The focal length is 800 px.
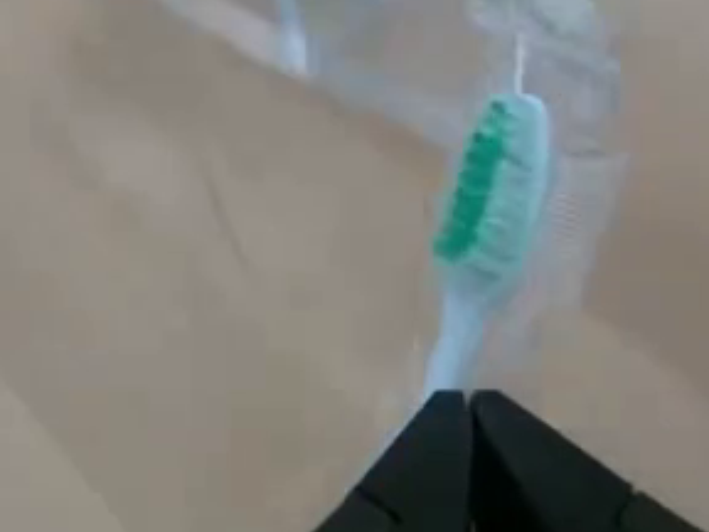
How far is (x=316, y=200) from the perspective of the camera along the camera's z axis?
0.187m

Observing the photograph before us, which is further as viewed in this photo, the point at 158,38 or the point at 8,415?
the point at 158,38

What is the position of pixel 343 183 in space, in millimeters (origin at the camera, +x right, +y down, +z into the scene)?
(-2, -19, 188)

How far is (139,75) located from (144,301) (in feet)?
0.221

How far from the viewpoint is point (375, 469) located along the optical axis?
7.9 centimetres

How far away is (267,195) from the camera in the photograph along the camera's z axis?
0.620 feet

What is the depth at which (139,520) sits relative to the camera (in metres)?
0.156

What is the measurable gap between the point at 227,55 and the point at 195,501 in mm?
116

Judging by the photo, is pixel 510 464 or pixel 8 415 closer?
pixel 510 464

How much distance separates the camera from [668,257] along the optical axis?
0.553 feet

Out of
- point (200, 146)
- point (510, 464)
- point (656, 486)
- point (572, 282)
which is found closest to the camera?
point (510, 464)

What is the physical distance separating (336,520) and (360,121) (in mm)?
140

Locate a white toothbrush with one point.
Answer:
[476,208]

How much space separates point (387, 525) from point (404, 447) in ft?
0.062

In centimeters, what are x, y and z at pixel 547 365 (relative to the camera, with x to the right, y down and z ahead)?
(4.0, 2.0, 16.1)

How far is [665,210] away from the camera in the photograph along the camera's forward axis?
0.174 meters

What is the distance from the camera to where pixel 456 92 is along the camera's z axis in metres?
0.197

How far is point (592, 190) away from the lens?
0.586ft
